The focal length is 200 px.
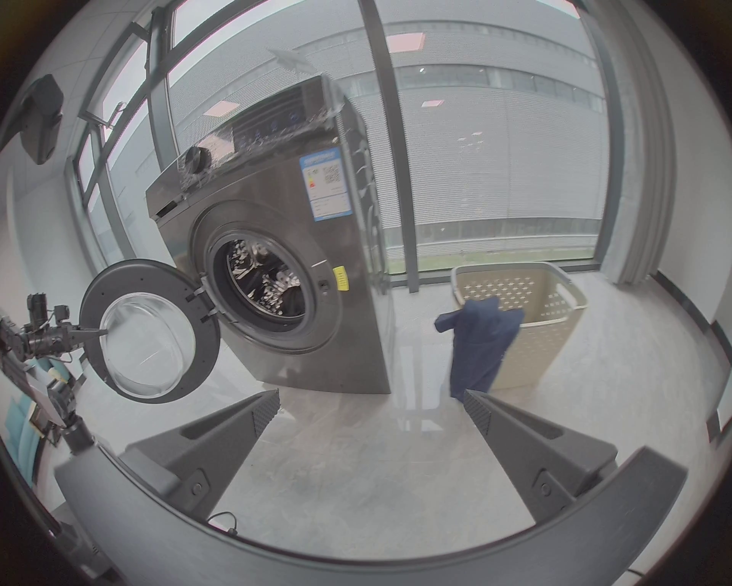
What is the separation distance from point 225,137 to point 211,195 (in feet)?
0.40

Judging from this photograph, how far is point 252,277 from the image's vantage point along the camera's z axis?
70.3 centimetres

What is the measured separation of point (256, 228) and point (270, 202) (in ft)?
0.25

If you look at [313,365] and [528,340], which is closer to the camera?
[528,340]

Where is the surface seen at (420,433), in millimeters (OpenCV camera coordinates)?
(165, 428, 509)

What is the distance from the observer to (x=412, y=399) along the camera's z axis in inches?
24.02

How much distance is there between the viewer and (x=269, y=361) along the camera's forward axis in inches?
24.60

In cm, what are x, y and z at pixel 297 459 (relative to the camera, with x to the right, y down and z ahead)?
(-21.5, 52.7, 48.3)

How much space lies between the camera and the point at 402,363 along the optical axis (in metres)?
0.74

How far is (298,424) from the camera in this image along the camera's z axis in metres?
0.59

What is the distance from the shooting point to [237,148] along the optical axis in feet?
0.85

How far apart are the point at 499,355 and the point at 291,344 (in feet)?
1.78

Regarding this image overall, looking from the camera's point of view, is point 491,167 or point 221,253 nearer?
point 221,253

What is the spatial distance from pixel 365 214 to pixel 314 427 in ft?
2.18

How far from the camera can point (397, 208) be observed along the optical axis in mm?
985

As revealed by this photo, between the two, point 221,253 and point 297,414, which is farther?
point 297,414

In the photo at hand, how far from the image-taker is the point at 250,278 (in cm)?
69.4

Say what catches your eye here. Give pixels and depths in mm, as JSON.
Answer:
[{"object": "basket", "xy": [534, 305], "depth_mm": 587}]
